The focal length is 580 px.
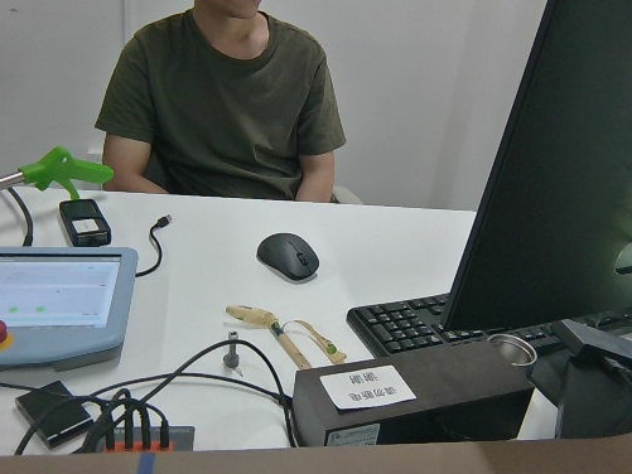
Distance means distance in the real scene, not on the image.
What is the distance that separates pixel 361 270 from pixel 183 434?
0.424 metres

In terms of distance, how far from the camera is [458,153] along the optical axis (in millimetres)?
2456

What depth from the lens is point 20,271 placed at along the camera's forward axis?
28.58 inches

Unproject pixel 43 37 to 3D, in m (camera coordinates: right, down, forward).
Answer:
(-0.931, -0.684, 2.023)

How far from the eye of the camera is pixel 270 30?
4.117 feet

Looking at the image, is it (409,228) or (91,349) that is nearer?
(91,349)

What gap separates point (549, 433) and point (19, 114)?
2097 millimetres

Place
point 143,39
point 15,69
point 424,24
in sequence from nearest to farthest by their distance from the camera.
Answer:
point 143,39
point 15,69
point 424,24

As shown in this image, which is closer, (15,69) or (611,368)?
(611,368)

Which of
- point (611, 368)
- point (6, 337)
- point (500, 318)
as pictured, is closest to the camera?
point (500, 318)

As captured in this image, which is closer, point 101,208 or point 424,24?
point 101,208

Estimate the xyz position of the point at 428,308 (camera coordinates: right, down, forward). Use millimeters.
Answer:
(150, 96, 777)

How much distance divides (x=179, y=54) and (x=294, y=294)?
64.5cm

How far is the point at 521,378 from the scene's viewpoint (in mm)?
584

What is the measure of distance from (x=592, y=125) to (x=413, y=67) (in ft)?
6.301

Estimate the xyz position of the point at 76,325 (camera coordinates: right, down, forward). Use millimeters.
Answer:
(-260, 97, 641)

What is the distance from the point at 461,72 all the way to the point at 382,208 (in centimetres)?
141.9

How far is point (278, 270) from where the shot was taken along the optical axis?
2.805ft

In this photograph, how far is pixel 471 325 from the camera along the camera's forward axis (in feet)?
1.750

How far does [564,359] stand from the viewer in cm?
72.3

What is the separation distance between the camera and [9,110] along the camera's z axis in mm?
2108

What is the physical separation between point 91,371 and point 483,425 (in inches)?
16.08

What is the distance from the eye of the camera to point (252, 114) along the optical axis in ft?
4.057
